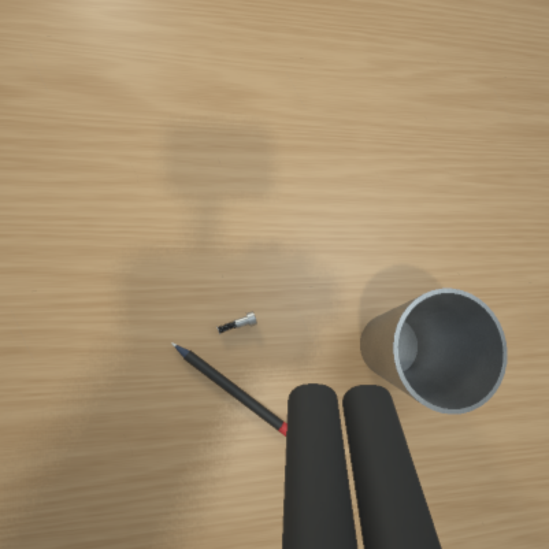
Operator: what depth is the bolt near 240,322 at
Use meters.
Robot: 0.32 m
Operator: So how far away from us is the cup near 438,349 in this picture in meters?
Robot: 0.31 m
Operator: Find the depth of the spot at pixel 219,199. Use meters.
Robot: 0.35 m
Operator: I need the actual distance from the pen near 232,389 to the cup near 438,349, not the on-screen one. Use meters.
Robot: 0.17 m
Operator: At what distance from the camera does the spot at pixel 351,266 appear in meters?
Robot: 0.35 m
